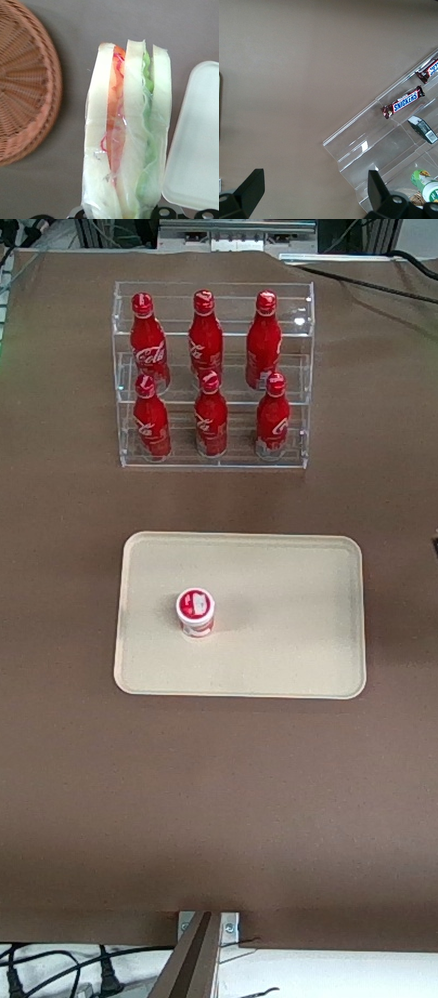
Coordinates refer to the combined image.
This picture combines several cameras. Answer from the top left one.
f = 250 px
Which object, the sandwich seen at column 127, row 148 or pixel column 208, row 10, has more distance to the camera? pixel column 208, row 10
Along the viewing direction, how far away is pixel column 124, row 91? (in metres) 0.136 metres
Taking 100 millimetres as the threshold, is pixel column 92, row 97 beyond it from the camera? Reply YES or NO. YES
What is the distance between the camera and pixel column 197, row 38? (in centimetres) 40.3 centimetres
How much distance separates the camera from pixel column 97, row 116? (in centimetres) 13.3 centimetres
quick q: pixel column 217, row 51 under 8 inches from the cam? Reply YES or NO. NO
